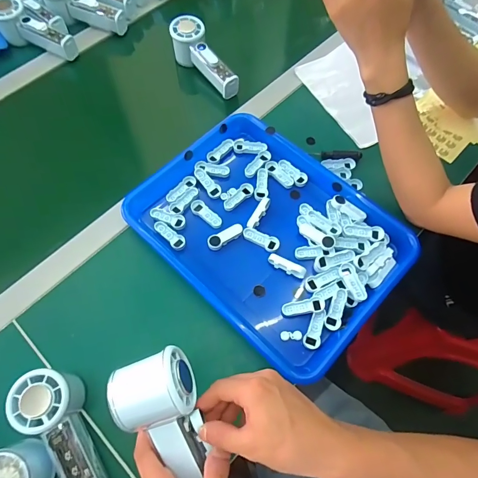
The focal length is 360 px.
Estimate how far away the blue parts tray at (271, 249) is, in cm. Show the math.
Edges: (182, 153), (361, 328)
True span ≈ 34.1 cm
Span in pixels = sqrt((361 - 182)^2 + (328 - 153)^2) = 250 px
Depth = focal length * true span / span in pixels = 360 * 34.1 / 250 = 49.1 cm
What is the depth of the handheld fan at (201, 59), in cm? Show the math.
Edges: (175, 17), (228, 99)
True span ≈ 16.5 cm
Span in pixels = sqrt((228 - 175)^2 + (99 - 17)^2) = 98 px
Depth = focal length * true span / span in pixels = 360 * 16.5 / 98 = 60.6 cm
